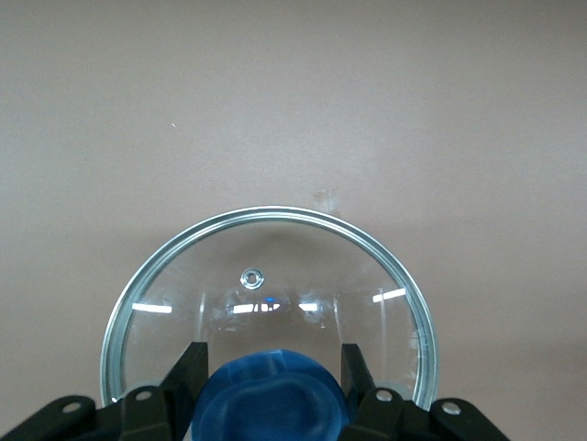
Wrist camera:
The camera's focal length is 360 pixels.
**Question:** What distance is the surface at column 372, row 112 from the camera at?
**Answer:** It's about 32.9 centimetres away.

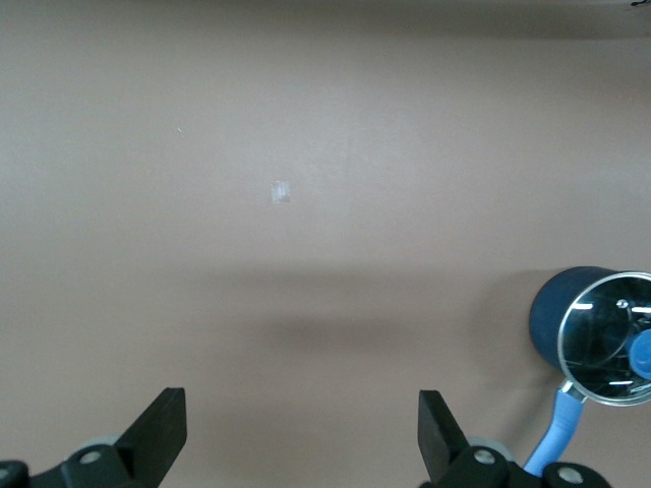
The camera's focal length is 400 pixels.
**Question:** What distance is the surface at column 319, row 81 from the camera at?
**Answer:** It's about 52.7 centimetres away.

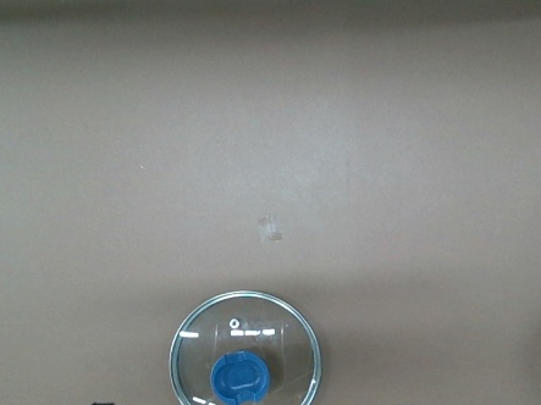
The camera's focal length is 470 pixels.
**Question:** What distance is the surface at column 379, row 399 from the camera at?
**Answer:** It's about 52.3 centimetres away.

